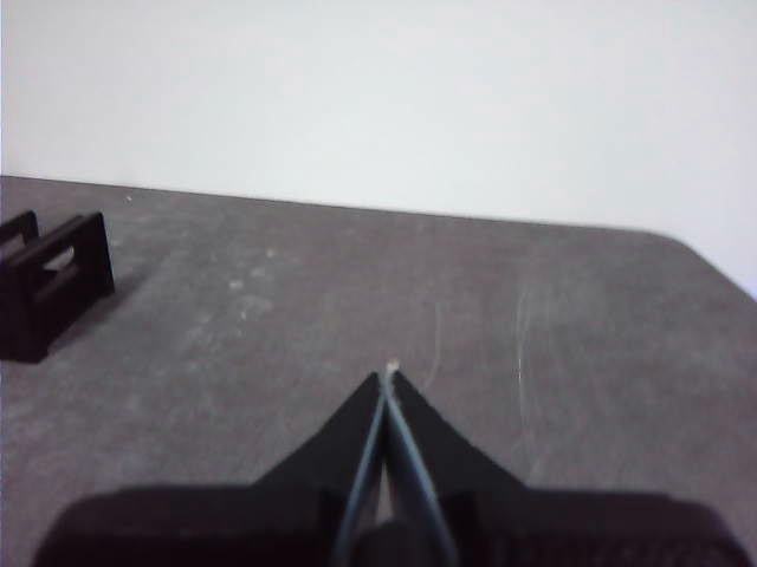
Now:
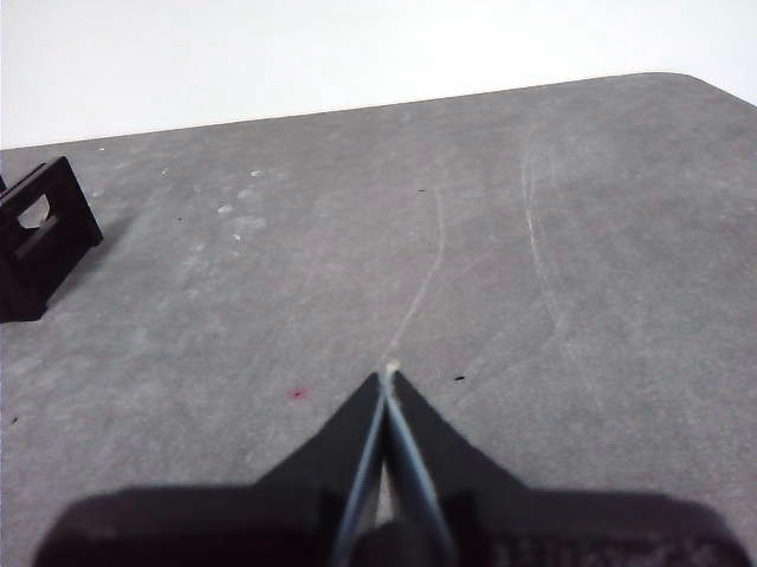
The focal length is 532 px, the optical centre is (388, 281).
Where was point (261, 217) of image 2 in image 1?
[270, 300]
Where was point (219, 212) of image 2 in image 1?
[230, 286]
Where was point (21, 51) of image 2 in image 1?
[77, 96]
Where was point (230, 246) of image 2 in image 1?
[235, 323]
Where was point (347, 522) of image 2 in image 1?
on the gripper
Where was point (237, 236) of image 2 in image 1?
[243, 315]
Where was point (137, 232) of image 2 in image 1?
[149, 291]
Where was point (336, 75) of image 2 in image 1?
[362, 176]
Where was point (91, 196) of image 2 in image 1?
[111, 246]
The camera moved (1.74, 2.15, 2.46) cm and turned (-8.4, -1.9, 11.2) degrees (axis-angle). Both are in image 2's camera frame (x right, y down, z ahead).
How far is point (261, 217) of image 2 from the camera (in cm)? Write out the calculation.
Match in image 1: (270, 300)
Lens distortion: small
Corrected for the turn = (270, 300) rotated by (8.4, 1.9, -11.2) degrees = (286, 243)
Shift in y = 243 − 217 = 26 px
Pixels from centre = 243 − 281 = -38 px
Depth = (focal length × move down − pixels from centre × move ahead) ÷ shift = (532 × 2.15 − (-38) × 2.46) ÷ 26 = (1143.8 − (-93.48)) ÷ 26 = 1237.28 ÷ 26 = 47.6 cm
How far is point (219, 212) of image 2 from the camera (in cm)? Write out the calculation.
Match in image 1: (230, 286)
Lens distortion: small
Corrected for the turn = (230, 286) rotated by (8.4, 1.9, -11.2) degrees = (245, 237)
Shift in x = 245 − 219 = 26 px
Pixels from centre = 245 − 388 = -143 px
Depth = (focal length × move right − pixels from centre × move ahead) ÷ shift = (532 × 1.74 − (-143) × 2.46) ÷ 26 = (925.68 − (-351.78)) ÷ 26 = 1277.46 ÷ 26 = 49.1 cm
